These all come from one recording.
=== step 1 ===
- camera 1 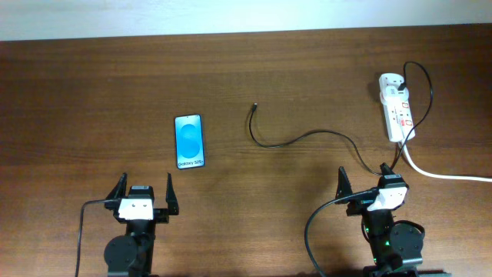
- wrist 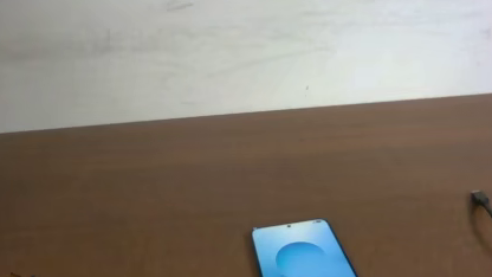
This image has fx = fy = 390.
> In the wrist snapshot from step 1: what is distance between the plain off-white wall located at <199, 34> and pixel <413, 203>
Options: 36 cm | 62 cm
36 cm
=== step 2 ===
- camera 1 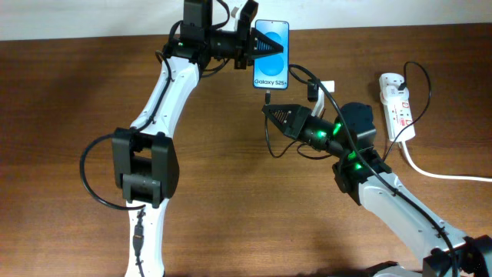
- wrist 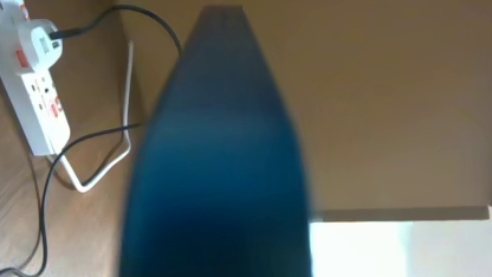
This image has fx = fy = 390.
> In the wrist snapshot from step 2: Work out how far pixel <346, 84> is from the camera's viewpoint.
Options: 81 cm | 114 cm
81 cm
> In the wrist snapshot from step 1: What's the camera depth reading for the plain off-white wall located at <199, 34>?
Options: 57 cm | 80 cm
57 cm
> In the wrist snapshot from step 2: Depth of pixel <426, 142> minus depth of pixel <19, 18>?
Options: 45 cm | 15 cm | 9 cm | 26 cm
45 cm
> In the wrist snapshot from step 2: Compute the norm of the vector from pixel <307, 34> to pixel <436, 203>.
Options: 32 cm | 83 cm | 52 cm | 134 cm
52 cm
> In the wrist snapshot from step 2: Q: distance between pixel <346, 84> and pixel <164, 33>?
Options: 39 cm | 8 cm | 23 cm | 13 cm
39 cm
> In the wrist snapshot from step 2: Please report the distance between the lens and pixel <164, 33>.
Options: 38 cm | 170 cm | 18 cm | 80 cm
80 cm
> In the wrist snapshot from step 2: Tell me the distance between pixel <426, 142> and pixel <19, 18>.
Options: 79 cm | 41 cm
79 cm
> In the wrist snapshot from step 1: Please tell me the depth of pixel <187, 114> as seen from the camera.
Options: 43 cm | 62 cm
62 cm
